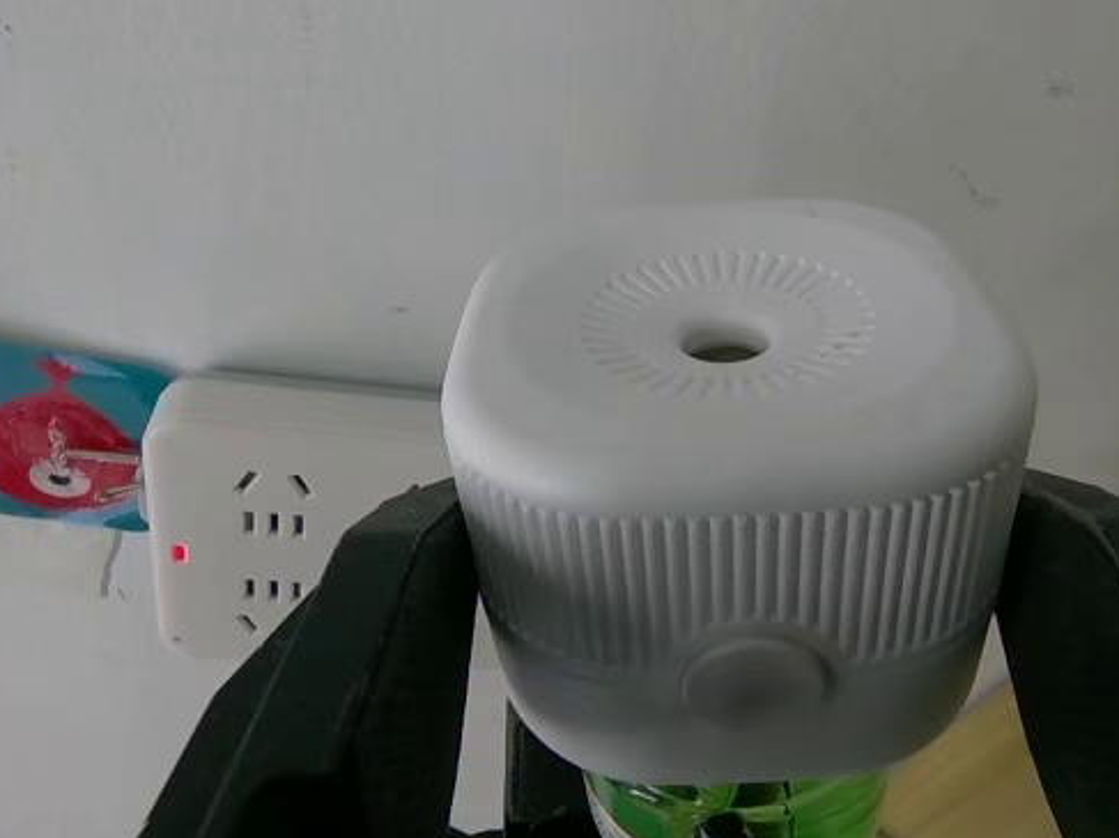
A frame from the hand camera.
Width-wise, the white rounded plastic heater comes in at 5cm.
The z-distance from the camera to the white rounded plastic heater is 7cm.
